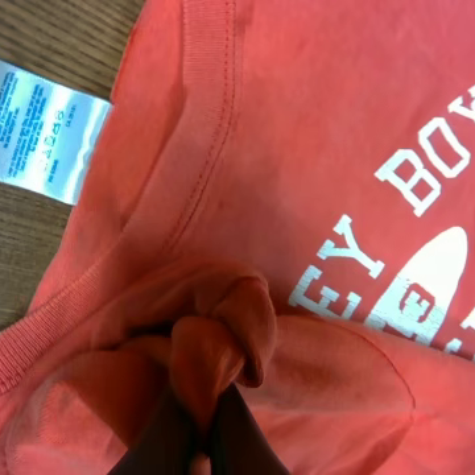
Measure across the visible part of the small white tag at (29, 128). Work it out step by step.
Physical size ~ 3.3 cm
Opposite edges: (10, 183), (46, 81)
Size in the image = sqrt((46 - 10)**2 + (183 - 81)**2) = 108 px
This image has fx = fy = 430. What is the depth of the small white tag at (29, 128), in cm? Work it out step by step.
Depth = focal length * physical size / size in the image = 430 * 3.3 / 108 = 13.1 cm
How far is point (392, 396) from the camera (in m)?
0.218
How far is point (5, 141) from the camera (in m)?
0.127
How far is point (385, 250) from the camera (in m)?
0.205
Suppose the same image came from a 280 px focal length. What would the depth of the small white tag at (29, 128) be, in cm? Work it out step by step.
Depth = focal length * physical size / size in the image = 280 * 3.3 / 108 = 8.6 cm
